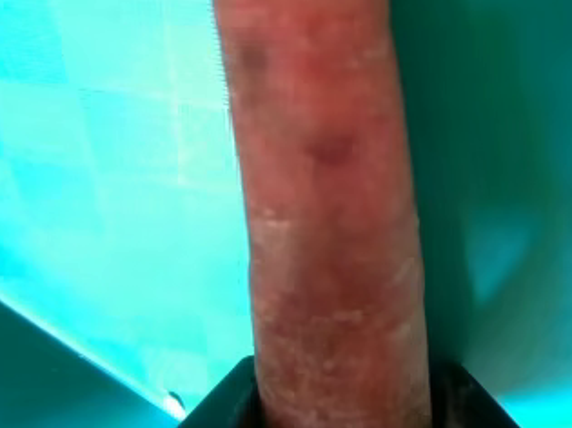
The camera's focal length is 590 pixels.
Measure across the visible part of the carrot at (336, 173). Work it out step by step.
Actual size ≈ 1.9 cm
Opposite edges: (244, 185), (408, 165)
Size in pixels = √((408 − 244)² + (185 − 165)²) = 165 px
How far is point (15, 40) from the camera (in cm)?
7.2
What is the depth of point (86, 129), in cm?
7.8
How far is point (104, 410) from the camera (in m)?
0.107
